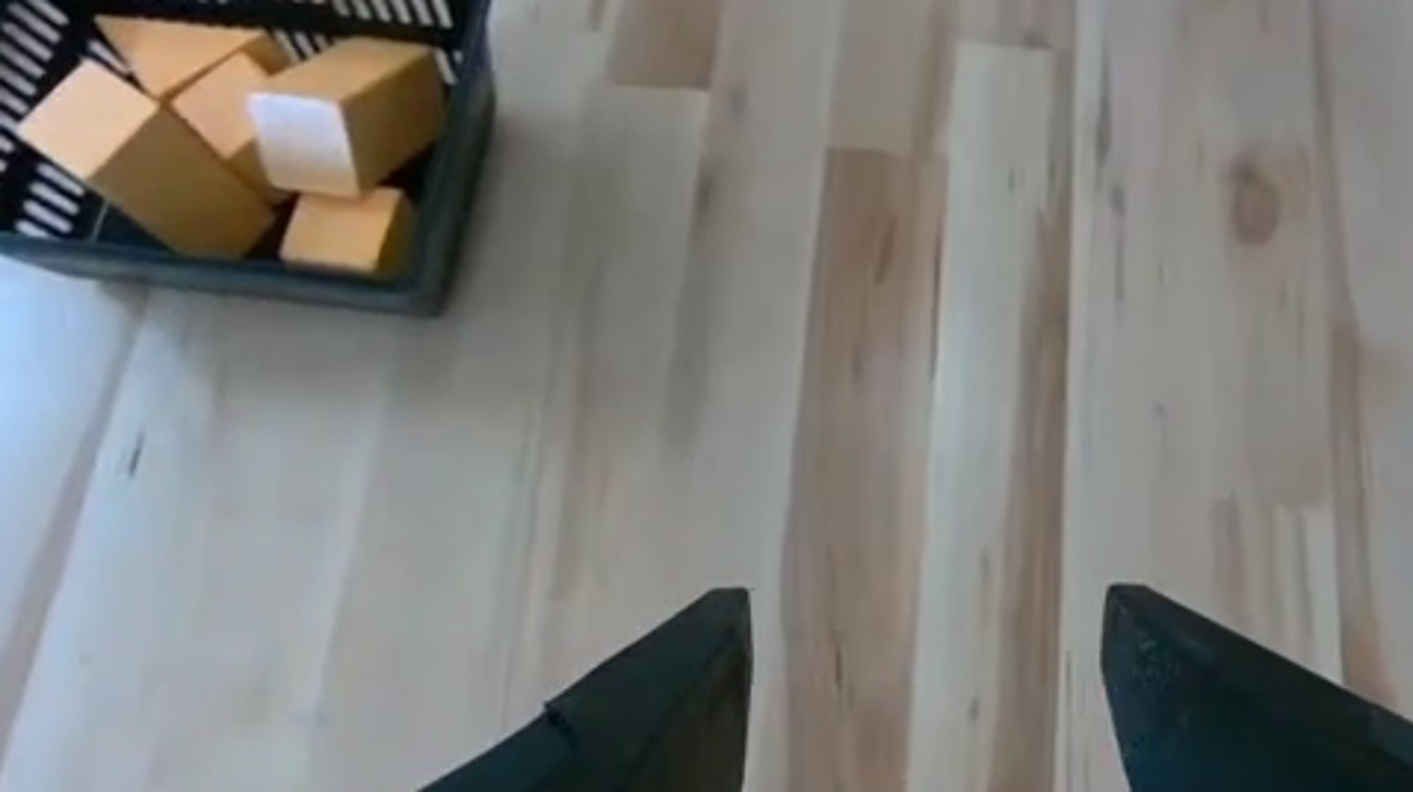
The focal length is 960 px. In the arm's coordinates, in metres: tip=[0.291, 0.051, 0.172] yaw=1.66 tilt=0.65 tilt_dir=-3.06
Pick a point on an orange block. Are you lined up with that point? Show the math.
Orange block: at (99, 125)
Going straight down, the gripper lands at: (885, 719)
Offset right in the picture ~ -0.223 m
Offset up in the picture ~ 0.159 m
Picture right, in the arm's axes = (cos(yaw), sin(yaw)) = (cos(1.66), sin(1.66)) = (-0.089, 0.996)
Picture up, in the arm's axes = (-sin(yaw), cos(yaw)) = (-0.996, -0.089)
Move = offset right * picture right + offset up * picture up = -0.223 * (-0.089, 0.996) + 0.159 * (-0.996, -0.089) = (-0.139, -0.236) m
Goal = tip + move = (0.291, 0.051) + (-0.139, -0.236) = (0.152, -0.185) m
Length of the move = sqrt((-0.139)**2 + (-0.236)**2) = 0.274 m
Lined up (within 0.02 m)? 0.274 >= 0.02, so no
